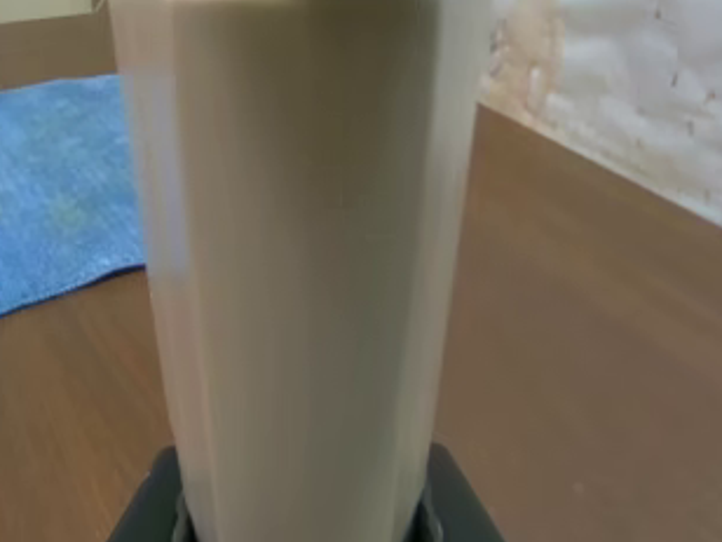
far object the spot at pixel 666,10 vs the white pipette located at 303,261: the spot at pixel 666,10
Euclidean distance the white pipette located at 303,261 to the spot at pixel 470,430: 31.5 centimetres
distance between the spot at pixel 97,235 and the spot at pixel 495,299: 23.7 centimetres
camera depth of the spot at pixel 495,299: 44.3 centimetres
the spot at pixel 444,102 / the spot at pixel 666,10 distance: 54.4 centimetres
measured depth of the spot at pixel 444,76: 5.2 centimetres
